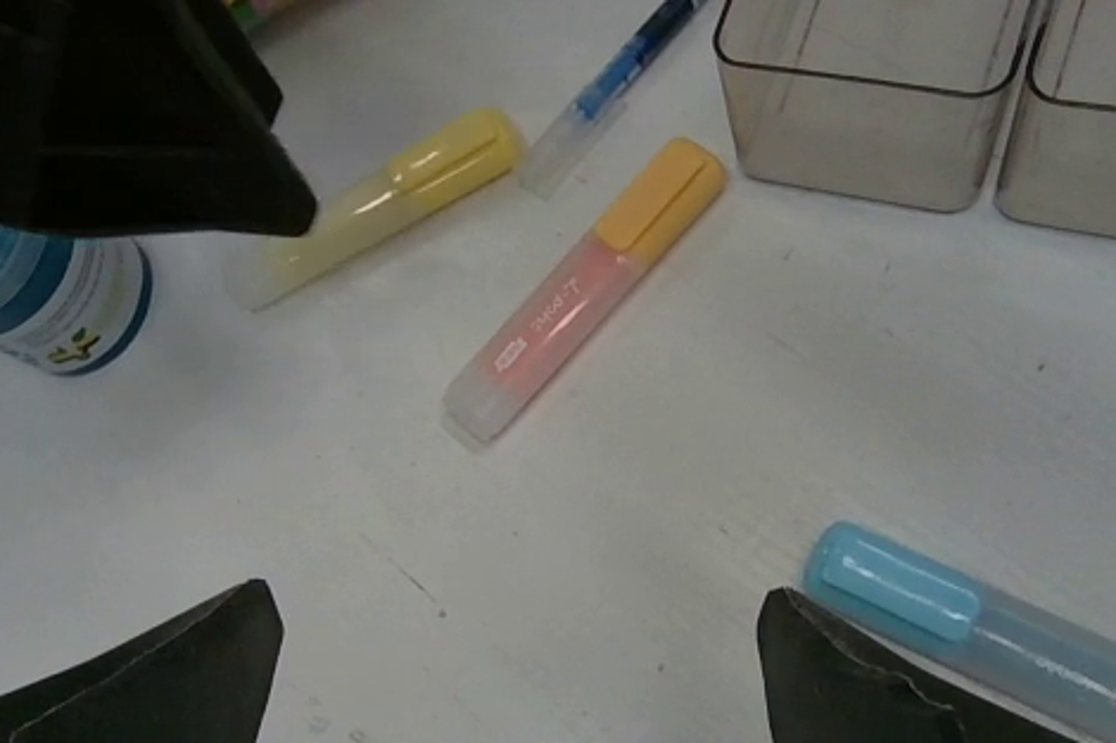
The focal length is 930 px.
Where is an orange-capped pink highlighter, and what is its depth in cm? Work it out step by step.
Position in the image: (680, 183)
Edges: (463, 425), (709, 152)
Span in pixels = √((709 − 463)² + (425 − 152)²) = 367 px
True span ≈ 11.8 cm
Distance = focal length × true span / span in pixels = 930 × 11.8 / 367 = 29.9 cm
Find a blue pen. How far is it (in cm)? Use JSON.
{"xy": [585, 119], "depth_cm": 32.4}
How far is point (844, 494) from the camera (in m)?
0.273
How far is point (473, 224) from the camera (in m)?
0.330
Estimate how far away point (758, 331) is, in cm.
29.2
